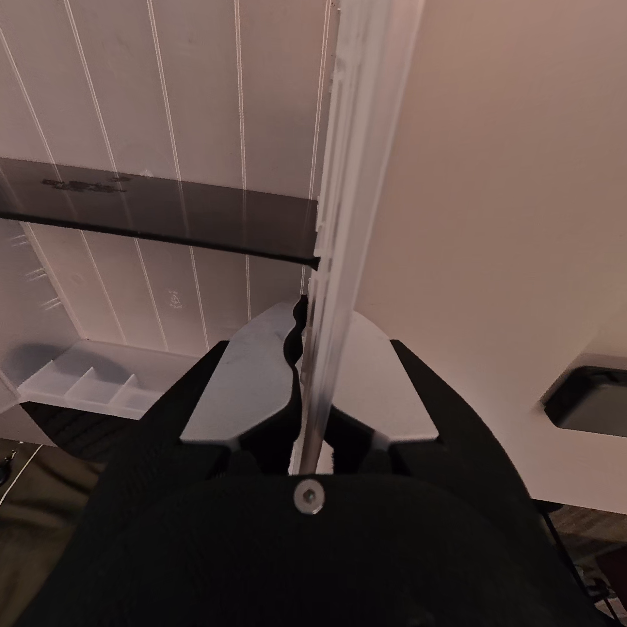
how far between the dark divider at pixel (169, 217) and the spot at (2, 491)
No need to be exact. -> 578 millimeters
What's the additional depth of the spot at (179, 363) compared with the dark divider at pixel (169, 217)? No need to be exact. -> 114 millimeters
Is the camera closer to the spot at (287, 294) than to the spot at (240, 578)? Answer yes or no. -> no
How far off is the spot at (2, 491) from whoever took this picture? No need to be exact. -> 385 millimeters
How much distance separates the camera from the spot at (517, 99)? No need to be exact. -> 108 millimeters
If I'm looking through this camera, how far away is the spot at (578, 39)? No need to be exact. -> 97 millimeters
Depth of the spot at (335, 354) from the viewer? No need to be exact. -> 69 millimeters
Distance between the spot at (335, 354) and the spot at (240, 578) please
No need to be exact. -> 45 millimeters
